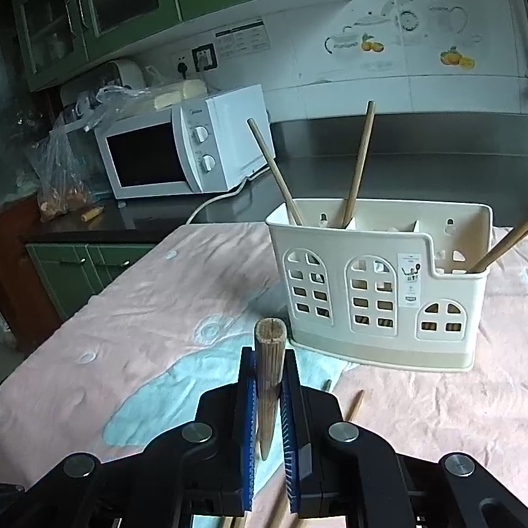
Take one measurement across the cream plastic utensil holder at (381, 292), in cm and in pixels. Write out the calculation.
Actual size: about 15.5 cm
Edges: (373, 364), (379, 200)
Size in the image = sqrt((379 - 373)^2 + (364 - 200)^2) = 164 px
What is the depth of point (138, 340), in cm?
45.8
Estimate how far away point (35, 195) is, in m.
1.23
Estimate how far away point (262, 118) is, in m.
1.06
